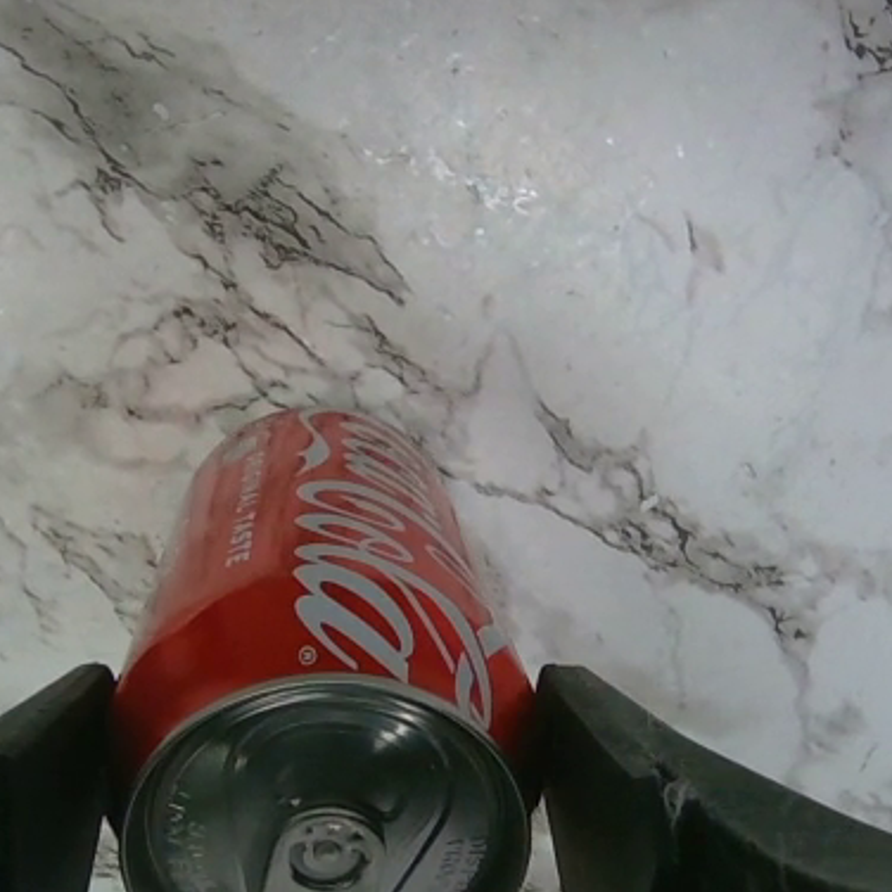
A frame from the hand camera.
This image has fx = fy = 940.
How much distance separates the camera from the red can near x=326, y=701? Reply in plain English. The camera is 11.7cm from the red can near x=326, y=701.
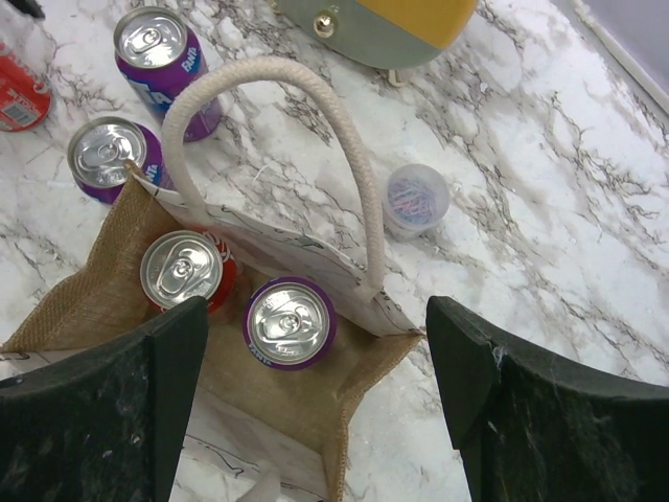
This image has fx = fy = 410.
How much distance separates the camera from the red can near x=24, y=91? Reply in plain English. The camera is 36.7cm from the red can near x=24, y=91.
